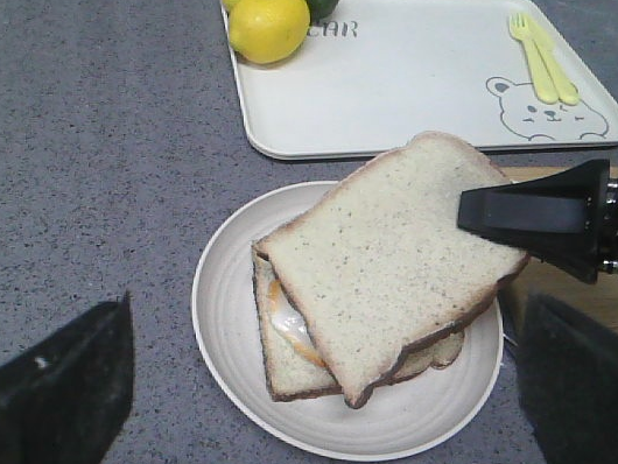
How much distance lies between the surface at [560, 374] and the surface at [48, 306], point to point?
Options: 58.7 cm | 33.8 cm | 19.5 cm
33.8 cm
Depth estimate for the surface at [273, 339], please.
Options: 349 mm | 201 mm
349 mm
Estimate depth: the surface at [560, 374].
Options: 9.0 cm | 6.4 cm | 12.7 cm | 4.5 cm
9.0 cm
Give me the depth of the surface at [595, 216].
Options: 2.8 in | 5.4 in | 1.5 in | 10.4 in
10.4 in
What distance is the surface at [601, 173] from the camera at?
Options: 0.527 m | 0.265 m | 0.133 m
0.265 m
